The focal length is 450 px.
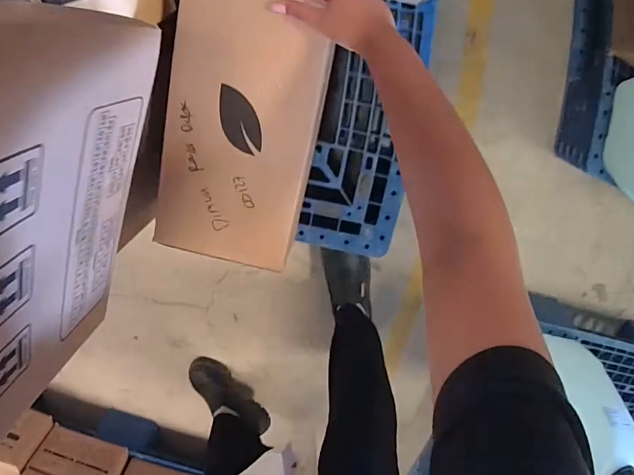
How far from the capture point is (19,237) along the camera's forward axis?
0.20 metres

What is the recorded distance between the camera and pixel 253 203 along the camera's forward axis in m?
0.54

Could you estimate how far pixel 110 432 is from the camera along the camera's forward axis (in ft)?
3.86

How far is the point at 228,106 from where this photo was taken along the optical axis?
0.50 meters

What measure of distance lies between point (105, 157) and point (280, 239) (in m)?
0.29

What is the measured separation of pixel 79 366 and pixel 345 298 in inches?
33.62

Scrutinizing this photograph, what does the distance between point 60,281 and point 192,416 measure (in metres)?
1.10

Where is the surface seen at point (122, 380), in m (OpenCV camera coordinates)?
(-0.577, 0.434, 1.198)

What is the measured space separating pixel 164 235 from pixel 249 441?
0.66 metres

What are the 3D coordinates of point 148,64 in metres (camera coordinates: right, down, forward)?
(-0.121, -0.137, 0.305)

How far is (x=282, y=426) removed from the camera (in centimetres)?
110.5

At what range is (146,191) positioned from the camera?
2.087 feet

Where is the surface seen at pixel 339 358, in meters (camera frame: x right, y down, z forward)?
(0.048, 0.225, 0.817)

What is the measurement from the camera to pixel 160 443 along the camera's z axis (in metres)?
1.19

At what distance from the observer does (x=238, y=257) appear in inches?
22.54

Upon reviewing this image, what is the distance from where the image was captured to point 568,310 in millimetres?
981

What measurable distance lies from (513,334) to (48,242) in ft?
0.95
